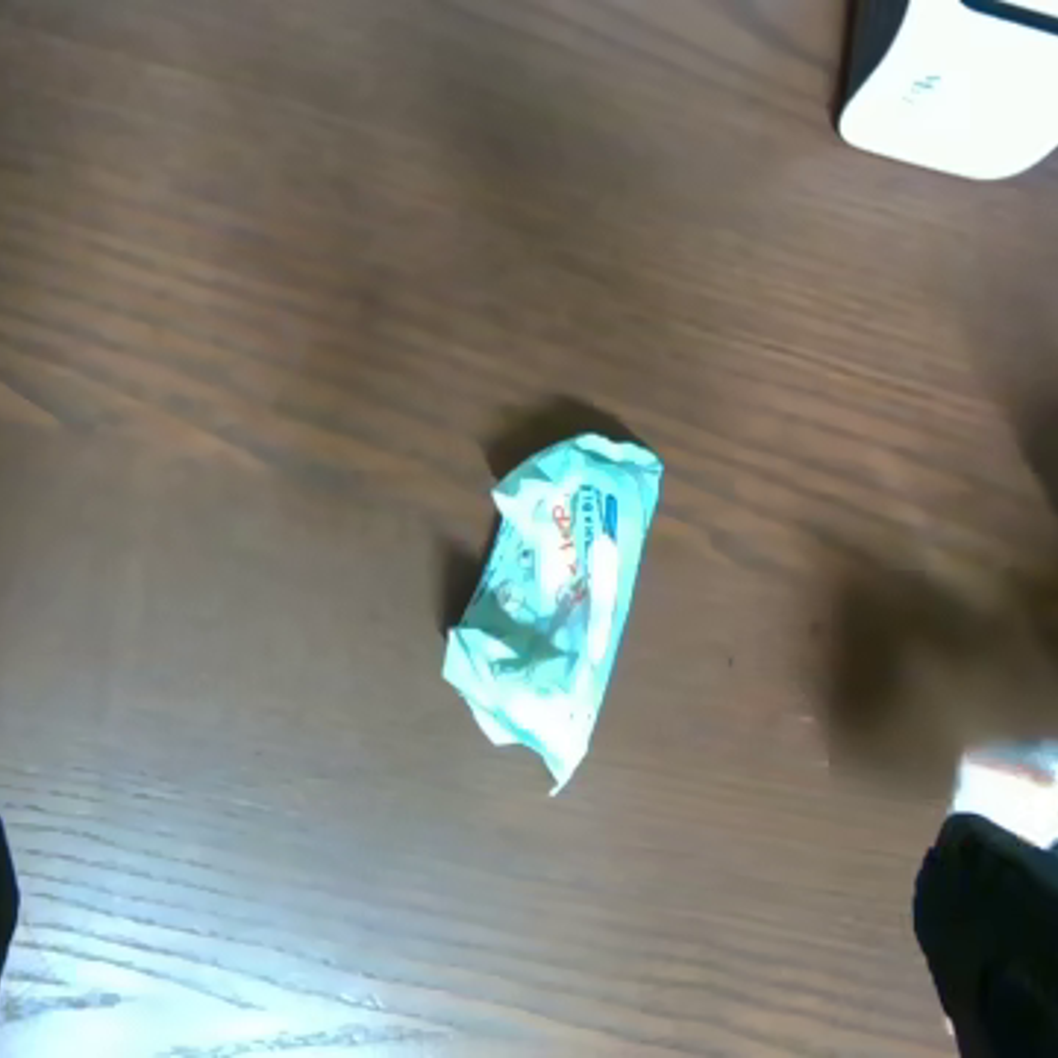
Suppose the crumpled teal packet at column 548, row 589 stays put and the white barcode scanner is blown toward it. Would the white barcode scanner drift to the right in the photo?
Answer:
no
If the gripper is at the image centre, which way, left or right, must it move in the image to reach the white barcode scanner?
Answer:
right
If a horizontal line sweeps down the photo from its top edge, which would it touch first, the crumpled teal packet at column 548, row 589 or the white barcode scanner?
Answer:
the white barcode scanner
